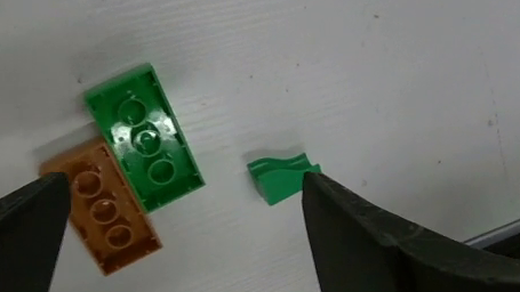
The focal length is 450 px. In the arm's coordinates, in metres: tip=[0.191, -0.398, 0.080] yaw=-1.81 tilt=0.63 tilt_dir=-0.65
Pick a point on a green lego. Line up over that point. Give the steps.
Green lego: at (129, 106)
Spot straight below the gripper: (152, 133)
Offset right in the picture ~ -0.010 m
Offset up in the picture ~ 0.013 m
Picture right, in the arm's axes = (cos(yaw), sin(yaw)) = (cos(-1.81), sin(-1.81)) = (-0.237, -0.972)
Picture up, in the arm's axes = (-sin(yaw), cos(yaw)) = (0.972, -0.237)
Move = offset right * picture right + offset up * picture up = -0.010 * (-0.237, -0.972) + 0.013 * (0.972, -0.237) = (0.015, 0.007) m
Target = tip + move = (0.191, -0.398) + (0.015, 0.007) = (0.206, -0.391) m
Length of the move = sqrt(0.015**2 + 0.007**2) = 0.017 m
Lined up already (within 0.02 m)? 0.017 < 0.02, so yes
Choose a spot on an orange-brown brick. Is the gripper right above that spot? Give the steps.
Orange-brown brick: at (109, 220)
Spot straight below the gripper: (152, 133)
Offset right in the picture ~ -0.022 m
Offset up in the picture ~ -0.040 m
Picture right, in the arm's axes = (cos(yaw), sin(yaw)) = (cos(-1.81), sin(-1.81)) = (-0.237, -0.972)
Picture up, in the arm's axes = (-sin(yaw), cos(yaw)) = (0.972, -0.237)
Move = offset right * picture right + offset up * picture up = -0.022 * (-0.237, -0.972) + (-0.040) * (0.972, -0.237) = (-0.034, 0.031) m
Target = tip + move = (0.191, -0.398) + (-0.034, 0.031) = (0.157, -0.367) m
Length of the move = sqrt((-0.034)**2 + 0.031**2) = 0.046 m
Lined up (within 0.02 m)? 0.046 >= 0.02, so no
